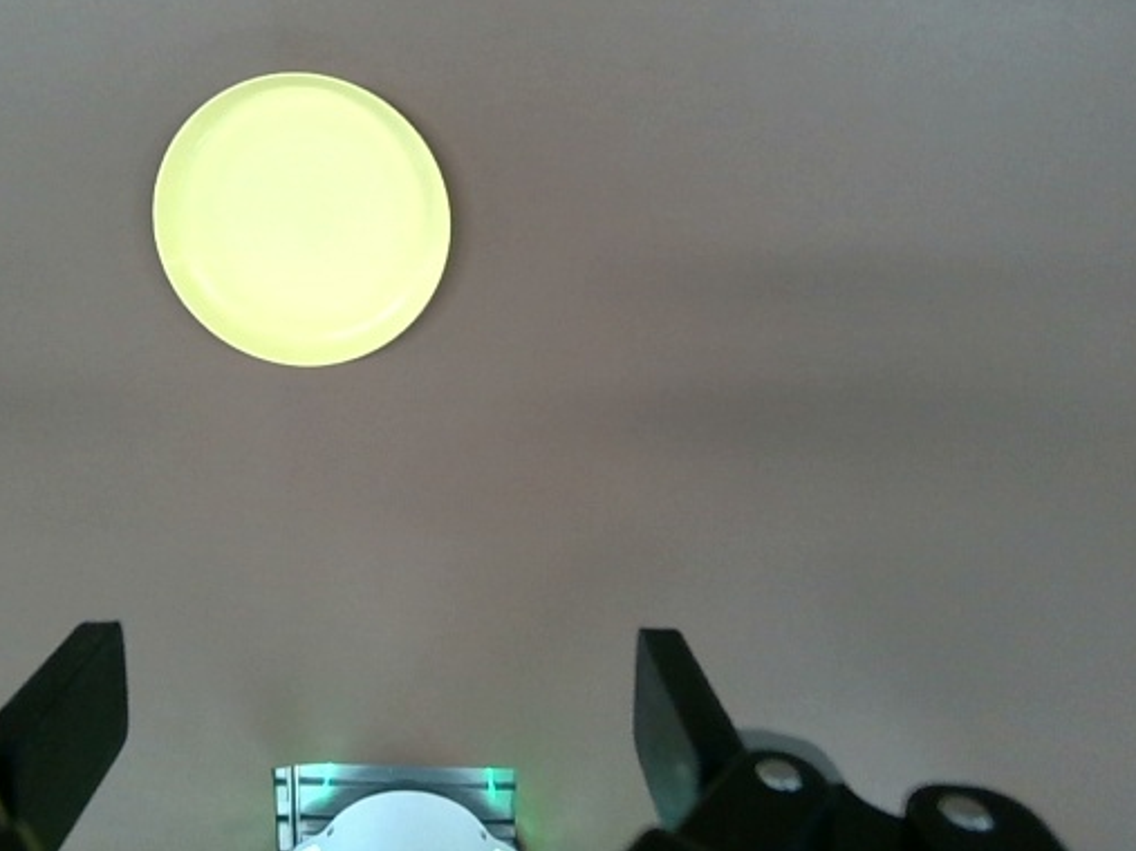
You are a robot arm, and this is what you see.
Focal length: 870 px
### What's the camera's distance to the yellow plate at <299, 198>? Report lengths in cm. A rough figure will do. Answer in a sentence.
The camera sees the yellow plate at <299, 198> at a depth of 55 cm.

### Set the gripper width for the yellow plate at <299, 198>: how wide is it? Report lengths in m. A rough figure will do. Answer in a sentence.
Edge to edge, the yellow plate at <299, 198> spans 0.18 m.

